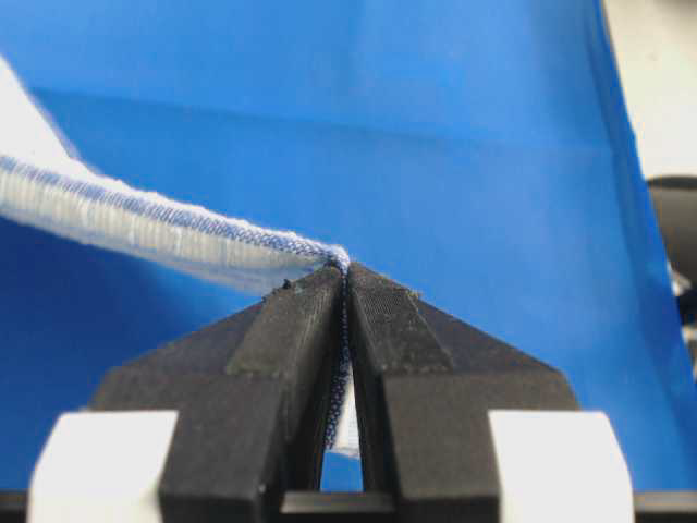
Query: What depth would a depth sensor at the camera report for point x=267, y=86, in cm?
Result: Estimated at 37.9 centimeters.
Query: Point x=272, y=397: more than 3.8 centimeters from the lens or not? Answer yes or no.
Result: yes
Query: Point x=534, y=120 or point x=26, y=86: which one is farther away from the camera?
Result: Farther: point x=534, y=120
